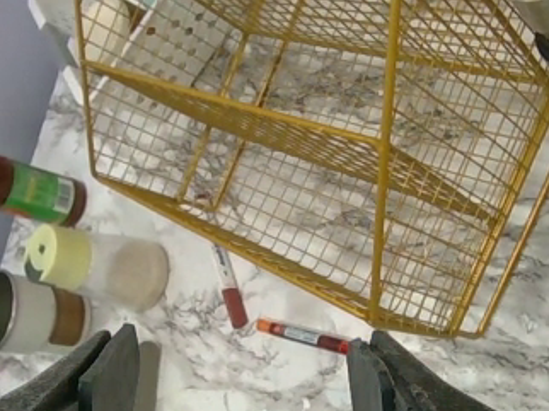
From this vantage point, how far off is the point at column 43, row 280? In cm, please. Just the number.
50.8
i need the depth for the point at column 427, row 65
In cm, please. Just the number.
45.3
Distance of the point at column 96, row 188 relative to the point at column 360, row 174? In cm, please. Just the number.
33.3
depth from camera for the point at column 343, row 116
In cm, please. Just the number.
49.2
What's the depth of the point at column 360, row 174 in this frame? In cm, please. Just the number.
45.0
